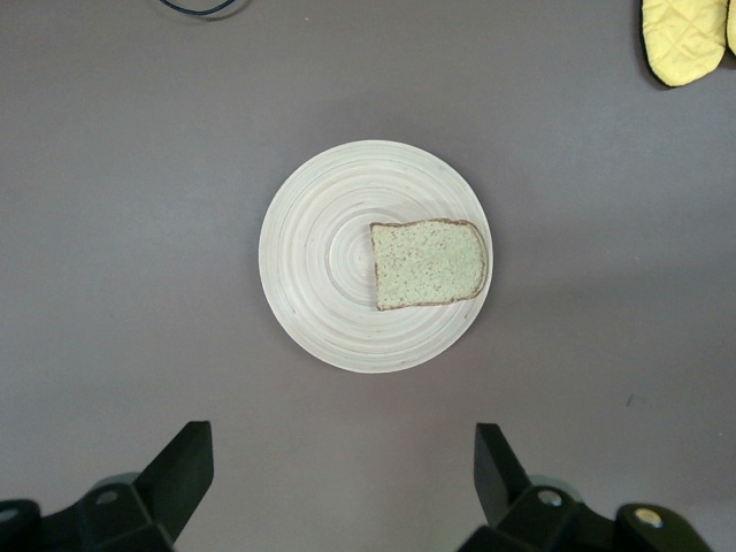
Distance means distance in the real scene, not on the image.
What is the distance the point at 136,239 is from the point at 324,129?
0.306 m

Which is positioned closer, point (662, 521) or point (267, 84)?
point (662, 521)

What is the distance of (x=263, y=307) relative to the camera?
63.2 cm

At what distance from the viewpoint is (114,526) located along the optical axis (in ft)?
0.304

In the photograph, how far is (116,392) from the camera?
0.654 meters

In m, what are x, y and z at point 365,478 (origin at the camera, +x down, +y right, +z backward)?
(0.294, -0.010, -0.660)

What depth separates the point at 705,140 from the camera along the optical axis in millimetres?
578

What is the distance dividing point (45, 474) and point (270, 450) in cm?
35.2

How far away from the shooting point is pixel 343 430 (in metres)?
0.652

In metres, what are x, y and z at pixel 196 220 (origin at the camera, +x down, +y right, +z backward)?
(-0.084, -0.244, -0.617)

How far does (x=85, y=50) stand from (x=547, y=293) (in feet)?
2.313

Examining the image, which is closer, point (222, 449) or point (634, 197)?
point (634, 197)

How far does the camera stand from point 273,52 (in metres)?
0.583

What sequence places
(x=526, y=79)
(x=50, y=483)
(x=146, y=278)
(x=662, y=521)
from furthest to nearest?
1. (x=50, y=483)
2. (x=146, y=278)
3. (x=526, y=79)
4. (x=662, y=521)

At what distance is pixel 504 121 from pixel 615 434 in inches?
18.46

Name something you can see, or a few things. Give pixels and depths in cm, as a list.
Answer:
- plate (316, 288): 60.9 cm
- toast (429, 263): 57.2 cm

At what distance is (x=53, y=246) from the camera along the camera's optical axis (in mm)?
627

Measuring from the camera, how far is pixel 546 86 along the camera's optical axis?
0.576m
